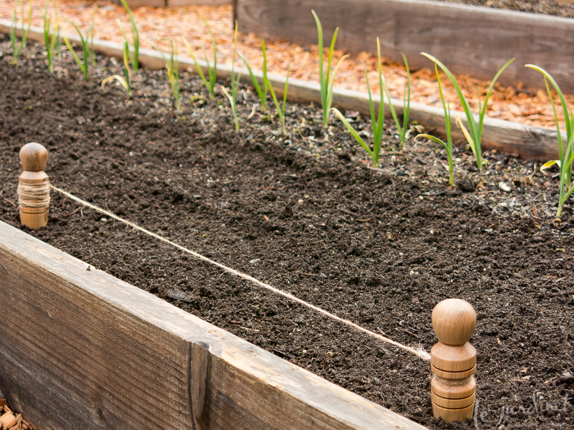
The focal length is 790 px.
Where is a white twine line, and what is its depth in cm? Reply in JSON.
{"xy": [251, 279], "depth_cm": 87.0}
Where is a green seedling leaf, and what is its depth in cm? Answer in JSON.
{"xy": [326, 73], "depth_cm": 123.8}
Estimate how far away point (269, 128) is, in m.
1.289
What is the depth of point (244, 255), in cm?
98.9
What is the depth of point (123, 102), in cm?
141.3
